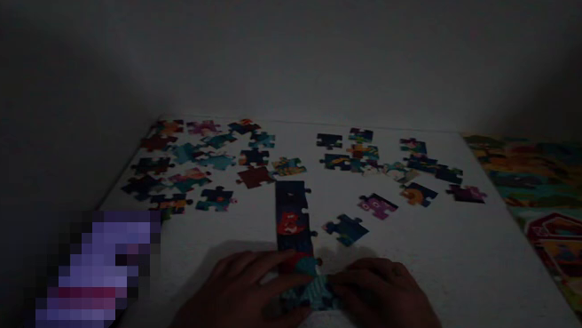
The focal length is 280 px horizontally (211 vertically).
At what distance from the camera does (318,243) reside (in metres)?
0.34

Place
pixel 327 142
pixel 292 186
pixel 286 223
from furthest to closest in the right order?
pixel 327 142, pixel 292 186, pixel 286 223

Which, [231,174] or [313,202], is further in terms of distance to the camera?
[231,174]

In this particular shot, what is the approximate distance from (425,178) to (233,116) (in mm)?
375

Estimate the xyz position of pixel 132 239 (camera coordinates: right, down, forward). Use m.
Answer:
(-0.183, 0.116, 0.316)

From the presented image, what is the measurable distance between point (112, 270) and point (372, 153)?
434mm

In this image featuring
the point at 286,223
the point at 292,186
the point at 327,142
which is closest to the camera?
the point at 286,223

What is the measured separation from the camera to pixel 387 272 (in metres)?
0.27

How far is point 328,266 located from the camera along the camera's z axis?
1.019ft

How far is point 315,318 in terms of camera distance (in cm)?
26.4

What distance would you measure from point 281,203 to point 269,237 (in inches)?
2.76

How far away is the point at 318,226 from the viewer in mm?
358

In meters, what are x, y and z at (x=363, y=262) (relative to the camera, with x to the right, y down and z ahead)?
(0.081, 0.145, 0.287)

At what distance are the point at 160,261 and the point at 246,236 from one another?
0.347ft

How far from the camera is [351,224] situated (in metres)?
0.36

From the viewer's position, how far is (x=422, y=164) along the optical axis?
1.556 feet

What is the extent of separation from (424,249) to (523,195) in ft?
0.79

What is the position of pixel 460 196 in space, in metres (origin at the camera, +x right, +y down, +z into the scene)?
(0.268, 0.068, 0.421)

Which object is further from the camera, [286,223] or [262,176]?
[262,176]

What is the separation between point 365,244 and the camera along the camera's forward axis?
13.30 inches

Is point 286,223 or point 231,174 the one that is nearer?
point 286,223

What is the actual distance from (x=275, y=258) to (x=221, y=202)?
5.51 inches

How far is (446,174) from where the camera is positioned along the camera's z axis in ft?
1.50
